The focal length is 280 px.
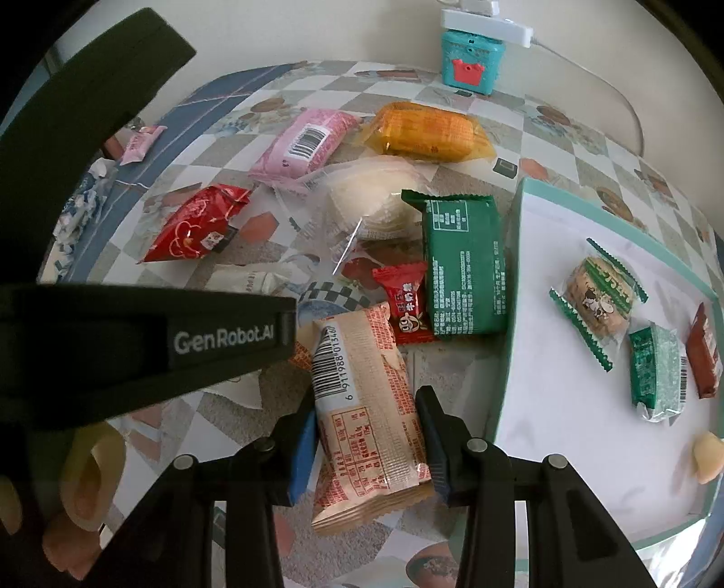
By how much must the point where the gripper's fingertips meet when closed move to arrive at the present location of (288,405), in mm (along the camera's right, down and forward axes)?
(-43, 10, 11)

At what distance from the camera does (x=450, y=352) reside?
0.14 metres

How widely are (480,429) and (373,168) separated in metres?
0.16

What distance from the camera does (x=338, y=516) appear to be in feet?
0.27

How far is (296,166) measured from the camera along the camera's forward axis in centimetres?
17.3

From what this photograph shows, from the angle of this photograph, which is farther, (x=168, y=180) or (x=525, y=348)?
(x=168, y=180)

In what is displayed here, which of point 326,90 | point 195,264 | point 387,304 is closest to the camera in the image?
point 387,304

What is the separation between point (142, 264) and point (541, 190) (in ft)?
1.08

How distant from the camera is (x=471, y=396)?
0.14 m

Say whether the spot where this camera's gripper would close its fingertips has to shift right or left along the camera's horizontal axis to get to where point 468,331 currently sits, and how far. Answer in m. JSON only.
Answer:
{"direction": "right", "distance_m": 0.048}

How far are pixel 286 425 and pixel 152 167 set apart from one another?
0.40 metres

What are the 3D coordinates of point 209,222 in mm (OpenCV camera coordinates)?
(-102, -63, 151)

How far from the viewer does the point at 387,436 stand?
9.0cm

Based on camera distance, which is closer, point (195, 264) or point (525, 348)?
point (525, 348)

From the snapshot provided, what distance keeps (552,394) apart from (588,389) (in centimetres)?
2.9

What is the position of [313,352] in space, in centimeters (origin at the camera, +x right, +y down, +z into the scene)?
(-2.1, 1.3, 10.7)

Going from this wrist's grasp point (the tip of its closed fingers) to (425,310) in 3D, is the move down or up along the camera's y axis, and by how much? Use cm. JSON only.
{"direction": "up", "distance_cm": 4.1}

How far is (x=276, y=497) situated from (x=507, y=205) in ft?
0.73

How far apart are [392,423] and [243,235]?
0.17 m

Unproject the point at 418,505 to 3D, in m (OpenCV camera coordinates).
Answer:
(0.026, 0.095, 0.117)

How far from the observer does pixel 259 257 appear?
17.6 centimetres

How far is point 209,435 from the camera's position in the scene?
0.14m

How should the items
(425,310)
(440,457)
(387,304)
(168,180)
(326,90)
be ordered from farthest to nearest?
(326,90), (168,180), (425,310), (387,304), (440,457)

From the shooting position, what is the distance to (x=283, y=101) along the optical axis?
26.9 cm

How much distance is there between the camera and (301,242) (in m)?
0.18

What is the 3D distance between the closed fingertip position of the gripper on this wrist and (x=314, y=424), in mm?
41

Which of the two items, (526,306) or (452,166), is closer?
(526,306)
